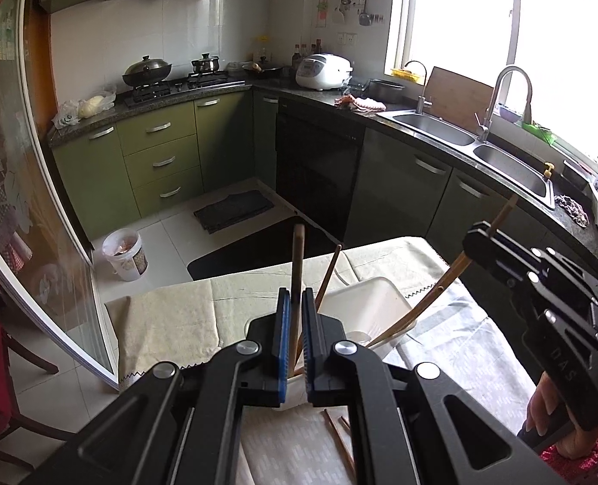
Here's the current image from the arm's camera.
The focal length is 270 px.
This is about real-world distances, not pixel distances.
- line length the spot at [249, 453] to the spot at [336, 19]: 203.5 cm
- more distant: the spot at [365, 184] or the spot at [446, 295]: the spot at [365, 184]
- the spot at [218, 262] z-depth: 138.3 cm
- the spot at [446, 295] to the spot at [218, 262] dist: 119.1 cm
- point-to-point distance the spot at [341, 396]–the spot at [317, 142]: 127.9 cm
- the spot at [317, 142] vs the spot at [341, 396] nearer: the spot at [341, 396]
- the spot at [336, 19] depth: 127.2 cm
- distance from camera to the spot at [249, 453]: 23.3 cm
